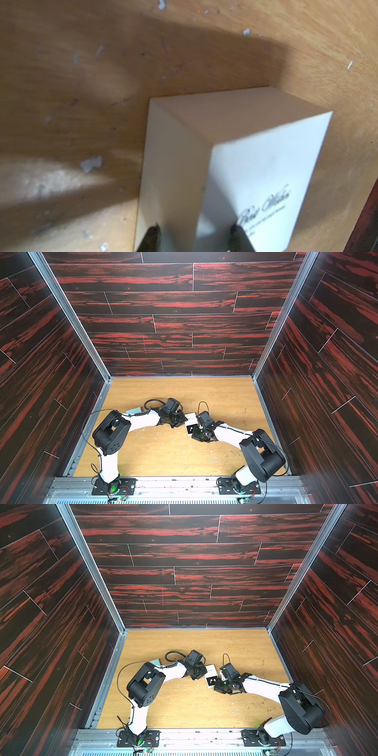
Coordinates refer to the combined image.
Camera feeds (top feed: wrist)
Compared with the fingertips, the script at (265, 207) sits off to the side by 3 centimetres to the right.
